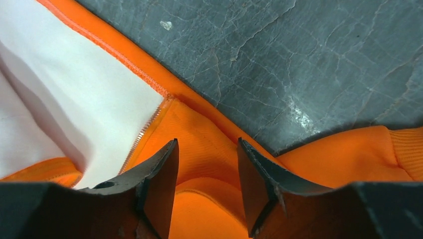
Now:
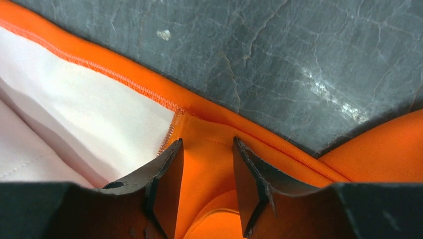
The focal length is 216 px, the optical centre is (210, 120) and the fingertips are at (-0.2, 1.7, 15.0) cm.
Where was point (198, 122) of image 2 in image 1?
[185, 109]
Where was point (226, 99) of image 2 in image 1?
[209, 92]
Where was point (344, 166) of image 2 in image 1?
[296, 166]
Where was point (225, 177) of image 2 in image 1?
[199, 163]
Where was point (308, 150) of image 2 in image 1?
[269, 149]
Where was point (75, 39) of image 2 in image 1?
[82, 9]
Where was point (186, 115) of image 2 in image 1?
[175, 101]
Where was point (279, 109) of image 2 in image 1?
[252, 109]
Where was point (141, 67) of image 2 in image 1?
[140, 49]
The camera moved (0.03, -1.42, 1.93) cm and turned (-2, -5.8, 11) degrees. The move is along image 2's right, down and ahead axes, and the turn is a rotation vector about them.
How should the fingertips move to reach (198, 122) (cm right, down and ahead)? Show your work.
Same point in image 1: (185, 109)
Lens distortion: small
Without the rotation = (185, 109) rotated by (2, 5.8, -11) degrees = (204, 104)
Shift in y = 104 - 122 = -18 px
Pixels from centre = 104 - 120 = -16 px
Depth = (focal length · move down - pixels from centre · move ahead) / shift = (216 · (-1.42) - (-16) · 1.93) / (-18) = (-306.72 - (-30.88)) / (-18) = -275.84 / (-18) = 15.3 cm
Right of the camera = (x - centre x) · depth / focal length = (198 - 210) · 15.3 / 216 = -0.9 cm
Down from the camera = (y - centre y) · depth / focal length = (122 - 120) · 15.3 / 216 = 0.1 cm
Offset = (right, down, depth) - fingertips = (-0.9, 0.1, 15.3) - (-0.2, 1.7, 15.0) = (-0.7, -1.6, 0.3) cm
If I closed now, would that point be between the fingertips? maybe
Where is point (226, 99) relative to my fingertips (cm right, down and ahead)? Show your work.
Same point in image 1: (209, 92)
Lens distortion: small
Without the rotation = (209, 92) rotated by (2, 5.8, -11) degrees = (225, 83)
Shift in y = 83 - 99 = -16 px
Pixels from centre = 83 - 120 = -37 px
Depth = (focal length · move down - pixels from centre · move ahead) / shift = (216 · (-1.42) - (-37) · 1.93) / (-16) = (-306.72 - (-71.41)) / (-16) = -235.31 / (-16) = 14.7 cm
Right of the camera = (x - centre x) · depth / focal length = (226 - 210) · 14.7 / 216 = 1.1 cm
Down from the camera = (y - centre y) · depth / focal length = (99 - 120) · 14.7 / 216 = -1.4 cm
Offset = (right, down, depth) - fingertips = (1.1, -1.4, 14.7) - (-0.2, 1.7, 15.0) = (1.3, -3.1, -0.3) cm
If I closed now, would that point be between the fingertips? no
